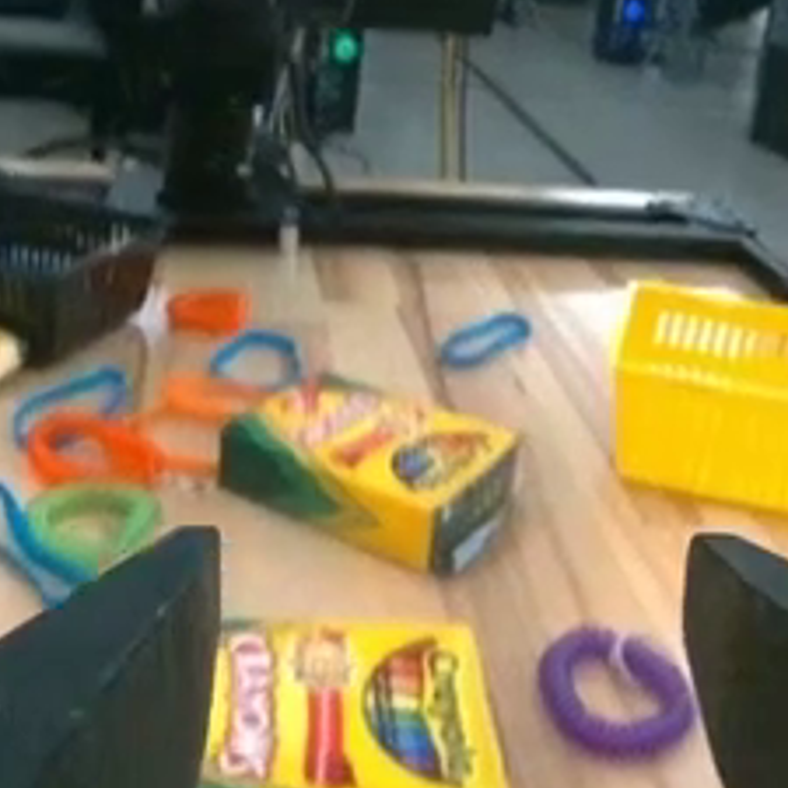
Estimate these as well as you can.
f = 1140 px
Question: Width across the purple coil @ <632, 740>, please. (Unit: cm) A rough figure will do. Say it as you would aloud.
Answer: five centimetres

